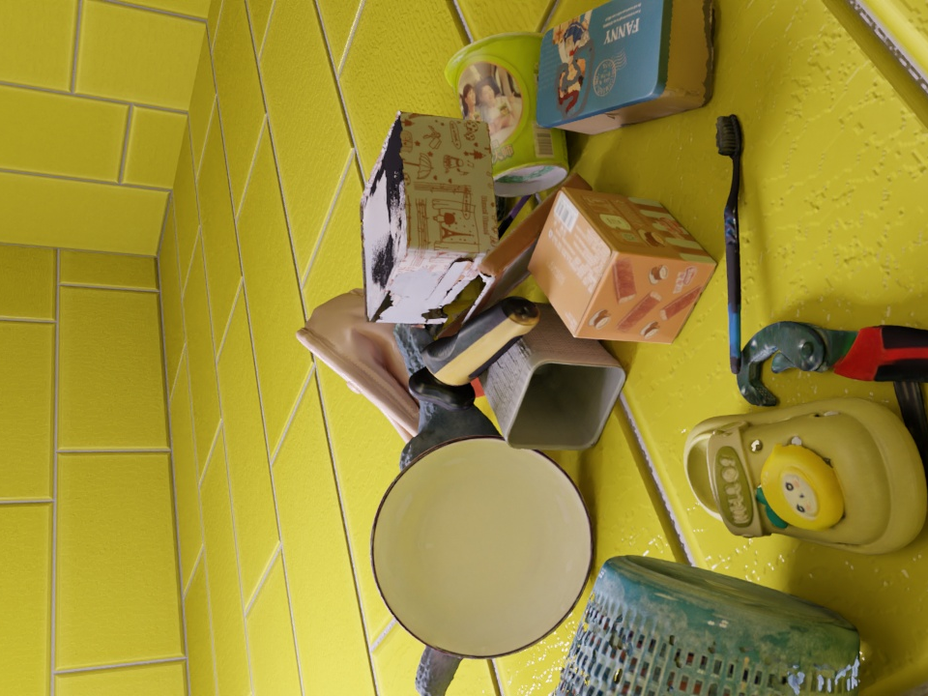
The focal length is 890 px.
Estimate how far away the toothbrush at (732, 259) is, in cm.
61.9
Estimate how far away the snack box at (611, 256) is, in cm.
67.5
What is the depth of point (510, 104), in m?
0.771
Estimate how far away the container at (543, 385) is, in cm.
77.7
